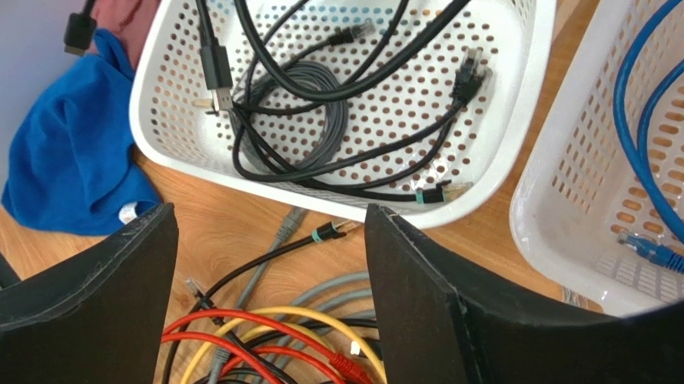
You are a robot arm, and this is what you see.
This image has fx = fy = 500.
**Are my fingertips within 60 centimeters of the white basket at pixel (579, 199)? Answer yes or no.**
yes

